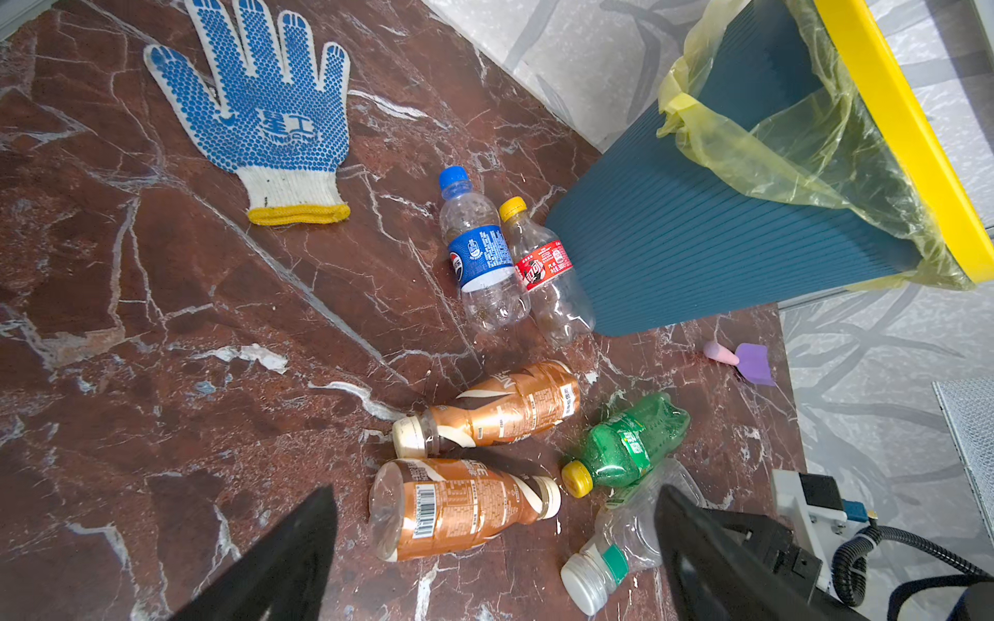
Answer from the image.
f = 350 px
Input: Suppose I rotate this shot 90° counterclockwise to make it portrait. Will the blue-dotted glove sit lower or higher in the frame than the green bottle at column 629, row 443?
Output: lower
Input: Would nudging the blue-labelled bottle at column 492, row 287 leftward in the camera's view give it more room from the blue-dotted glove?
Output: no
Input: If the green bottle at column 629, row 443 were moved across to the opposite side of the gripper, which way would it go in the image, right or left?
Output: left
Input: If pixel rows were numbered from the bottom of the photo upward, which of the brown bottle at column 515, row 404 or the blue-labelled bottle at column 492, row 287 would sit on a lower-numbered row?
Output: the brown bottle
